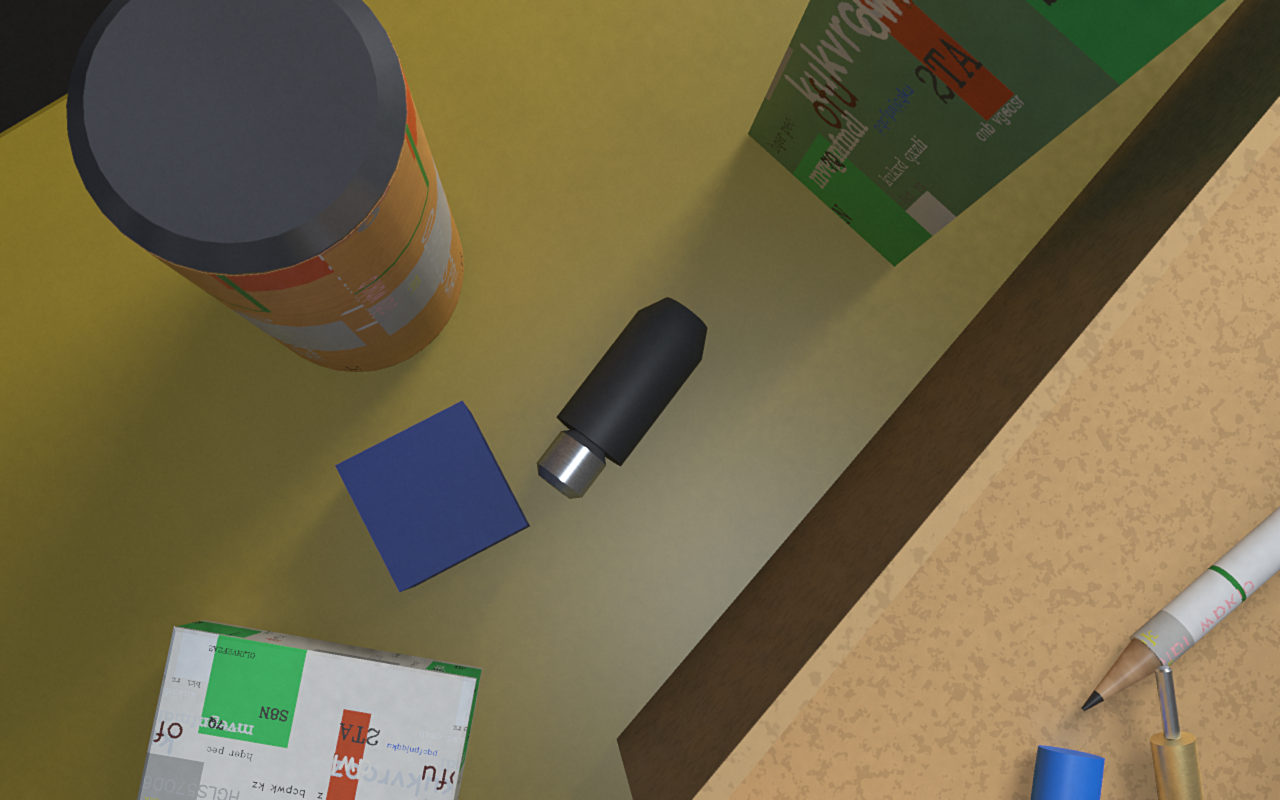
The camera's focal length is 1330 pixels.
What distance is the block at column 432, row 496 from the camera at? 30.3 centimeters.
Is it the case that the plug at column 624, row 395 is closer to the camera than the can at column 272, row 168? No.
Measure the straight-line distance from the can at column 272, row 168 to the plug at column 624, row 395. 13.1 centimeters.
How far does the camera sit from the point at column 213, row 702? 30.0 centimeters.
